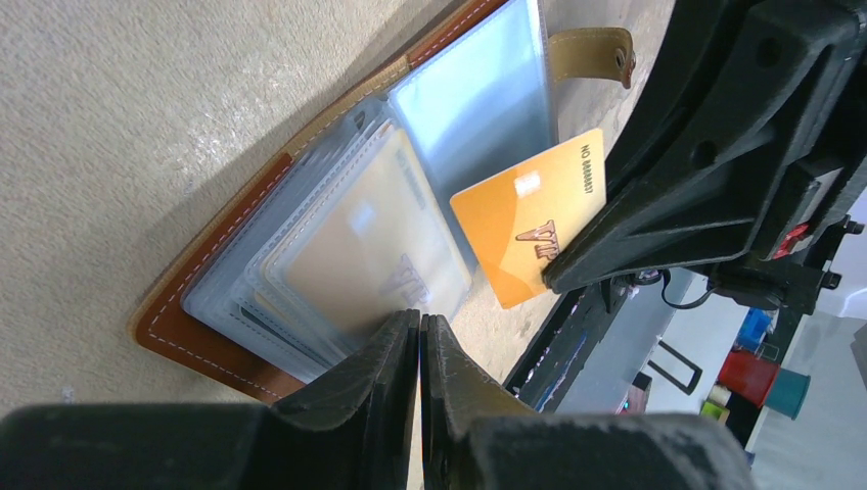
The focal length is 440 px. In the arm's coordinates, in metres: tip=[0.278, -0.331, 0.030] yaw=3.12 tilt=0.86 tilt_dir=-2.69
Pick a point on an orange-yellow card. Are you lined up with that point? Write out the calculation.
Orange-yellow card: at (528, 208)
Where the gripper would land if lowered vertically: (371, 292)
Error right in the image: about 0.047 m
Error up in the image: about 0.029 m
Image right, in the arm's axes = (cos(yaw), sin(yaw)) = (cos(3.12), sin(3.12)) = (-1.000, 0.022)
Image up, in the arm's axes = (-sin(yaw), cos(yaw)) = (-0.022, -1.000)
Move = error right * image right + error up * image up = 0.047 * (-1.000, 0.022) + 0.029 * (-0.022, -1.000) = (-0.048, -0.028) m
New position = tip + move = (0.278, -0.331) + (-0.048, -0.028) = (0.230, -0.359) m
Distance to move = sqrt((-0.048)^2 + (-0.028)^2) = 0.056 m
Lined up (within 0.02 m)? 0.056 >= 0.02, so no
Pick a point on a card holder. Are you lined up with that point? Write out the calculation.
Card holder: at (588, 51)
Where the gripper would land if lowered vertically: (371, 292)
Error right in the image: about 0.097 m
Error up in the image: about 0.079 m
Image right, in the arm's axes = (cos(yaw), sin(yaw)) = (cos(3.12), sin(3.12)) = (-1.000, 0.022)
Image up, in the arm's axes = (-sin(yaw), cos(yaw)) = (-0.022, -1.000)
Move = error right * image right + error up * image up = 0.097 * (-1.000, 0.022) + 0.079 * (-0.022, -1.000) = (-0.099, -0.077) m
New position = tip + move = (0.278, -0.331) + (-0.099, -0.077) = (0.179, -0.408) m
Distance to move = sqrt((-0.099)^2 + (-0.077)^2) = 0.125 m
Lined up (within 0.02 m)? 0.125 >= 0.02, so no
